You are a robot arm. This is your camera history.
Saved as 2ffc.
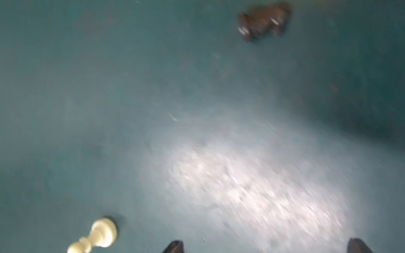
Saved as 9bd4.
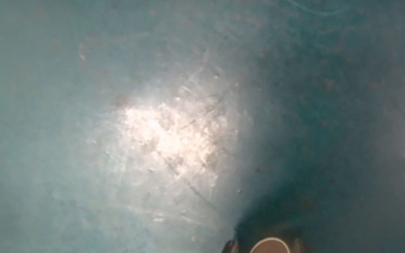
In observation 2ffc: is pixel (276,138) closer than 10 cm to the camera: nope
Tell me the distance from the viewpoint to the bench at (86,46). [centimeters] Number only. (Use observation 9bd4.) 9.4
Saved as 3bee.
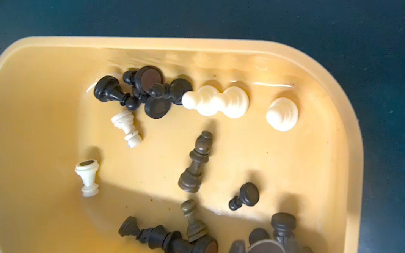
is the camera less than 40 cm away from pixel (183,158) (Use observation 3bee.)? yep
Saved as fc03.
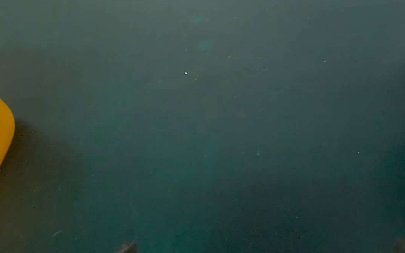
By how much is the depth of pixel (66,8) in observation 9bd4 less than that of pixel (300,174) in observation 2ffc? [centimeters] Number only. 7.3
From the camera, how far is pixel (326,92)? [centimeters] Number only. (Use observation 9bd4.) 7.4
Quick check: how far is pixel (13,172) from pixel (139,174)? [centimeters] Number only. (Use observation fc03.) 8.9
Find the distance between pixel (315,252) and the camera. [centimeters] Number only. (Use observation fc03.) 14.8
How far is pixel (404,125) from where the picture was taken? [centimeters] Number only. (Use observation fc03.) 18.3
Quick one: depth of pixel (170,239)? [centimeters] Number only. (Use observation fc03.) 16.9
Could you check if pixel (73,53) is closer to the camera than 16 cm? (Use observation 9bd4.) yep
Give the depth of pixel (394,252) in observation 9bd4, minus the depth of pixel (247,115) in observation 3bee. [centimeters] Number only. -10.7
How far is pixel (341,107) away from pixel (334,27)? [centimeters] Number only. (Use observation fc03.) 11.0
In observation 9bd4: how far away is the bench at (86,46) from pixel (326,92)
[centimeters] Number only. 8.0
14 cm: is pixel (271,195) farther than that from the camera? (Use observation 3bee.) yep
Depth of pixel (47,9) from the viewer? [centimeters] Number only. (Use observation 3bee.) 28.7
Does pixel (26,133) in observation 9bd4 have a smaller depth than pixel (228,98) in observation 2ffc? yep
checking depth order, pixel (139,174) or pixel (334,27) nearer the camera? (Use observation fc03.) pixel (139,174)
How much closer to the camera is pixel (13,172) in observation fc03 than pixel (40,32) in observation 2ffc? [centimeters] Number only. 4.0
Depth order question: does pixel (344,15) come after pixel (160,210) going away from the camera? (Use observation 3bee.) nope
